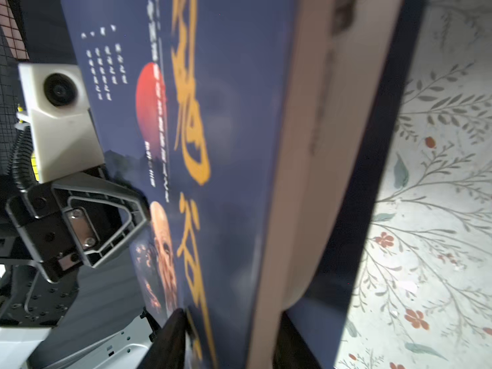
Q1. need to line the fingers up with the cover at (184, 64), which way, left or right?
A1. left

Q2. Tell me whether the hand should shift up or down, as the wrist camera sees it, to point at the cover at (184, 64).
A2. up

